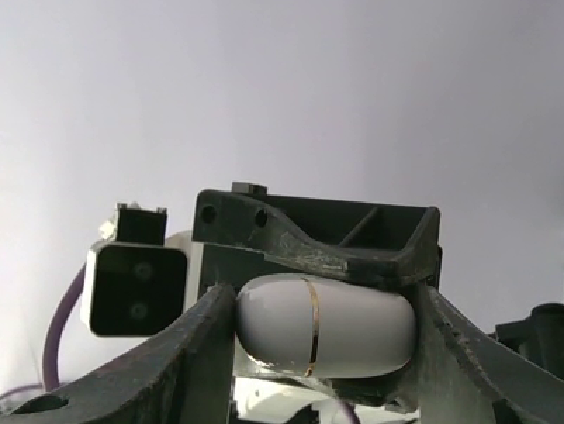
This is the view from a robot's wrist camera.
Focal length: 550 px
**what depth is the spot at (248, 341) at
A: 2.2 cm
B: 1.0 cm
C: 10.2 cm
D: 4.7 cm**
C: 10.2 cm

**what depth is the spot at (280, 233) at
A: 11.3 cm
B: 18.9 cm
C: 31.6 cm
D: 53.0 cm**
B: 18.9 cm

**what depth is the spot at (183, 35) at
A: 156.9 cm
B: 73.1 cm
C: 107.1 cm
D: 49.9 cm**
B: 73.1 cm

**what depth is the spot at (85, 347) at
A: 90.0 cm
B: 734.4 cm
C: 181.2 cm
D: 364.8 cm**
A: 90.0 cm

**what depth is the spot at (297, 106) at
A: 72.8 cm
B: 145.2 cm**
A: 72.8 cm

